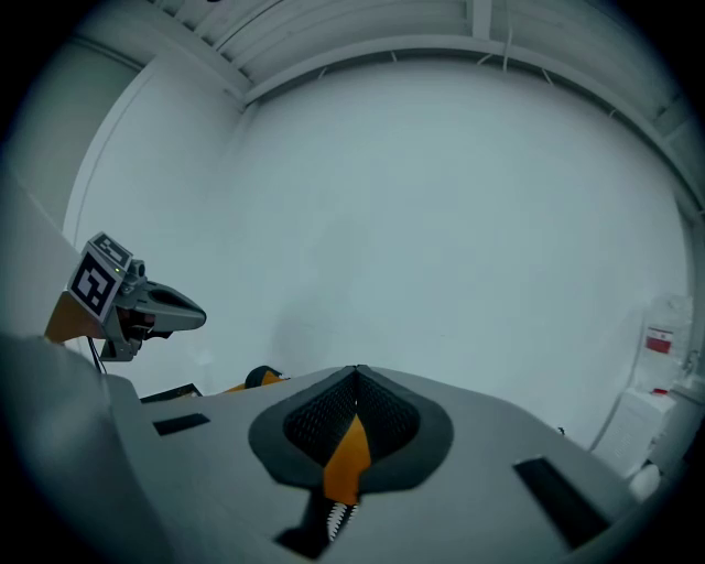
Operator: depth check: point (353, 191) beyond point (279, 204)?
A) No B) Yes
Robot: A
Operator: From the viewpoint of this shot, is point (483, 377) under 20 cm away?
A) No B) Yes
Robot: A
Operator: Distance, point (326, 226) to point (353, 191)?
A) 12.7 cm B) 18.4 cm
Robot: B
